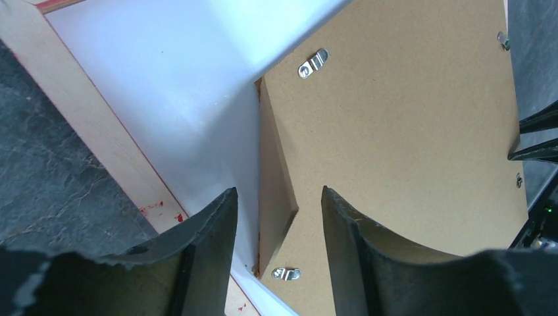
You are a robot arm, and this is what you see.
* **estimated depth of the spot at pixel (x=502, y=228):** 0.375 meters.
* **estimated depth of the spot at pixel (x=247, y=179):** 0.178 meters.
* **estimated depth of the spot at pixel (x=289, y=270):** 0.198 meters.
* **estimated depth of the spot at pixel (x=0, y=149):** 0.115 meters.
